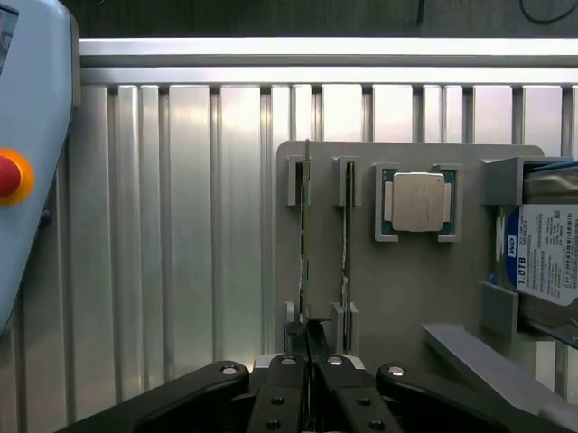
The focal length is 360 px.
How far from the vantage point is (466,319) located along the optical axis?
27.8cm

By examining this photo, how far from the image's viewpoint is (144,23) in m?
1.10

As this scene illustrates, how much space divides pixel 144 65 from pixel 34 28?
0.07 metres

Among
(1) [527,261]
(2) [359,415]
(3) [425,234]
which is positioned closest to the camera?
(2) [359,415]

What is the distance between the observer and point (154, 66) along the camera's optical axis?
279 millimetres

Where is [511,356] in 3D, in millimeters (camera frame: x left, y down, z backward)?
(-178, 108, -280)

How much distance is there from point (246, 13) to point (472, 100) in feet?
3.38

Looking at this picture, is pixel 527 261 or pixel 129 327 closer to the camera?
pixel 527 261

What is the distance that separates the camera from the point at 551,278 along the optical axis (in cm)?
21.3

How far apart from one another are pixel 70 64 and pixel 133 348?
8.45 inches

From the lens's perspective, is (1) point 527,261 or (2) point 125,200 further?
(2) point 125,200

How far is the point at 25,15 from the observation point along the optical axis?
23.1cm

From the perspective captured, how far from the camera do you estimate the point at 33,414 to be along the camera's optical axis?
28.4cm

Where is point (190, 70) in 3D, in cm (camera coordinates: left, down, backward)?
(7.6, -11.7, -27.5)

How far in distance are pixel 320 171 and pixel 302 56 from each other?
92 mm

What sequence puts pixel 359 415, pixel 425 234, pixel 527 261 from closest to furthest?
pixel 359 415
pixel 527 261
pixel 425 234

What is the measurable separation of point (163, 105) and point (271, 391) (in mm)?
252

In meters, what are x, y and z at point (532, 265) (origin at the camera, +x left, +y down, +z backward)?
(-0.159, 0.029, -0.229)

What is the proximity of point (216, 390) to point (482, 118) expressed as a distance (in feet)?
0.94

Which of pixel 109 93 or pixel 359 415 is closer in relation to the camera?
pixel 359 415

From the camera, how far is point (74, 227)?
10.93 inches

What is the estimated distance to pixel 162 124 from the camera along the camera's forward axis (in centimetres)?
28.0

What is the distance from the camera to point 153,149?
0.28 m
